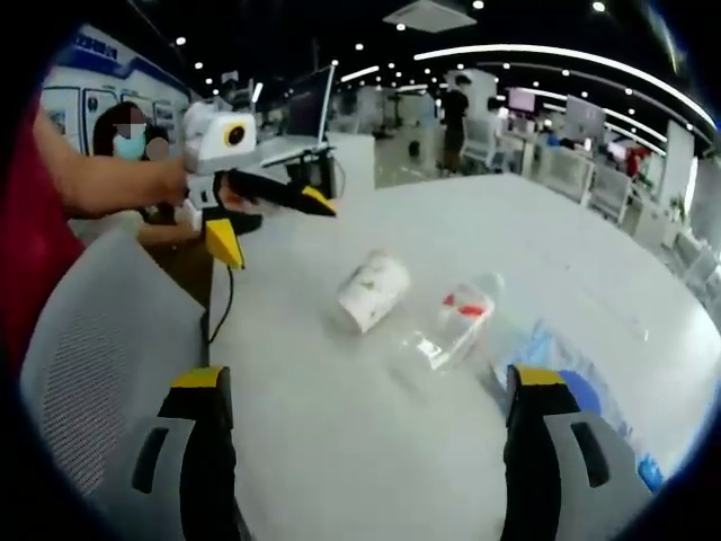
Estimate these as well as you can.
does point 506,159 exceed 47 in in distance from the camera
yes

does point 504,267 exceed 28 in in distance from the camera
no

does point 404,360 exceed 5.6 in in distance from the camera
yes

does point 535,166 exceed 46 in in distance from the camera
yes

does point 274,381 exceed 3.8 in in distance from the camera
yes

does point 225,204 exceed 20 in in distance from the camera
no

